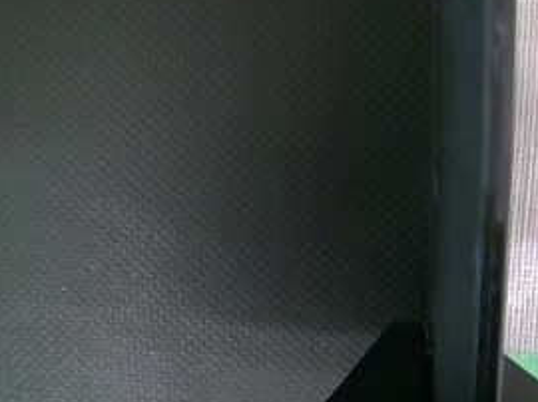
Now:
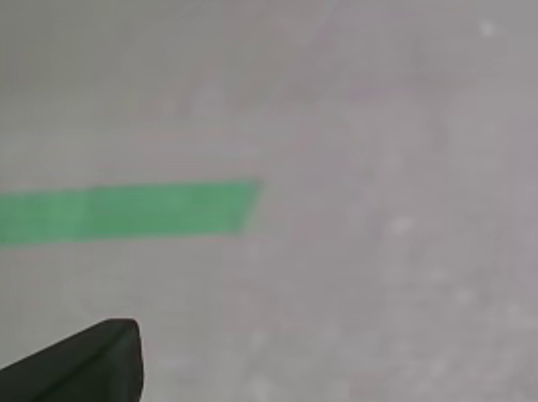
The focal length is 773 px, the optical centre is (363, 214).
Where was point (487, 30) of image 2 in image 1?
out of view
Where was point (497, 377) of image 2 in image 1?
out of view
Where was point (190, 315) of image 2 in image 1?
out of view
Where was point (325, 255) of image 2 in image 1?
out of view
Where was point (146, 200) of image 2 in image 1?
out of view
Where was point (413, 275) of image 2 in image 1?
out of view
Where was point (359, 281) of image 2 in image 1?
out of view
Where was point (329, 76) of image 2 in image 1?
out of view
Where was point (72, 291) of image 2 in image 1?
out of view
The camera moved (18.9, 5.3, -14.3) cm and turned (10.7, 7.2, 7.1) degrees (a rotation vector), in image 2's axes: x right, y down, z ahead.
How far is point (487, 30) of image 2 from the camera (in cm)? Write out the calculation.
Match in image 1: out of view, so can't triangulate
Depth by eye ≈ 29.2 cm
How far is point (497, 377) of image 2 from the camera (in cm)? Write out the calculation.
Match in image 1: out of view, so can't triangulate
Depth by eye ≈ 27.9 cm
